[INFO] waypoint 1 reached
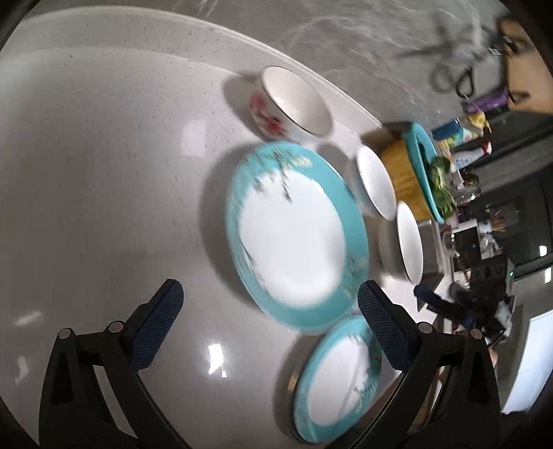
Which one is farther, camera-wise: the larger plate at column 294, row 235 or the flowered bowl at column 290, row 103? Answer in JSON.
{"result": "flowered bowl"}
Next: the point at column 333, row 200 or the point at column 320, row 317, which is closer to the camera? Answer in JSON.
{"result": "point at column 320, row 317"}
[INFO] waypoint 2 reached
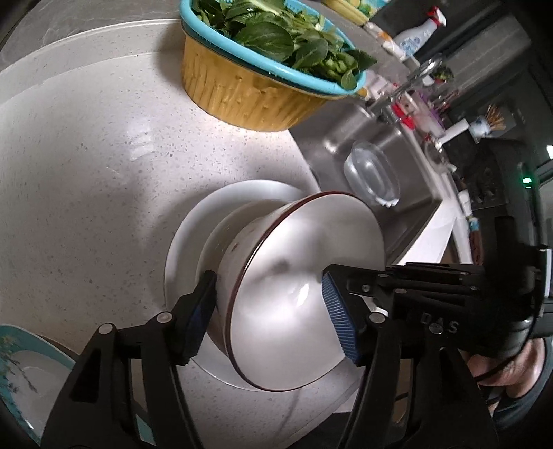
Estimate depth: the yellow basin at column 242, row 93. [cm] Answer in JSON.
{"result_cm": 20.3}
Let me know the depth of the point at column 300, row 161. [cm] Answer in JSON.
{"result_cm": 28.6}
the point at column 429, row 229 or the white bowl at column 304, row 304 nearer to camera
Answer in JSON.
{"result": "white bowl at column 304, row 304"}
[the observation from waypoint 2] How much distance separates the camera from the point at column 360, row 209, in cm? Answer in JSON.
{"result_cm": 13.1}
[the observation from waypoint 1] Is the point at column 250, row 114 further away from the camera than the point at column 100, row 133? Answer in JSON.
{"result": true}
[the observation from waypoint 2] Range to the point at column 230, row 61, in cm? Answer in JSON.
{"result_cm": 15.2}
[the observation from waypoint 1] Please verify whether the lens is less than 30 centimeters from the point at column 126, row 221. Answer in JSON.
{"result": true}
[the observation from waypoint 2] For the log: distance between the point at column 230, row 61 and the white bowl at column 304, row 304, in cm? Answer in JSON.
{"result_cm": 22.3}
